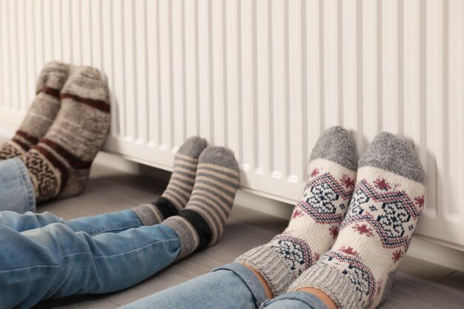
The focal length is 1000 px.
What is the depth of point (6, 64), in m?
2.228
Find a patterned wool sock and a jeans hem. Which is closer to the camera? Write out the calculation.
Patterned wool sock: at (310, 214), depth ≈ 150.6 cm
Jeans hem: at (247, 280), depth ≈ 134.4 cm
Compare the depths: 134.4 < 150.6
Closer: jeans hem
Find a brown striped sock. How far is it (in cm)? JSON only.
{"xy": [71, 138], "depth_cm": 190.6}
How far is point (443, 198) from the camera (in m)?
1.446
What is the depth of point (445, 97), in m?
1.403
